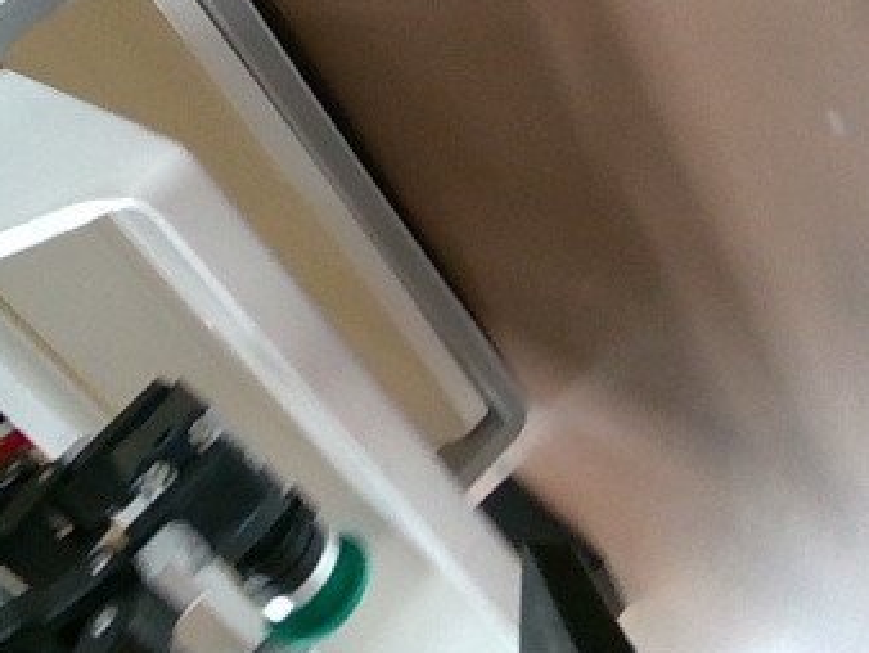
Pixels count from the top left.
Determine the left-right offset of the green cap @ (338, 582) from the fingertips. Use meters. right: 0.021 m
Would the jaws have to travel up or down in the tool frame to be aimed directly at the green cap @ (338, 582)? down
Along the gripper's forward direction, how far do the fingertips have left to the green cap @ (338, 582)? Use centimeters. ~5.0 cm
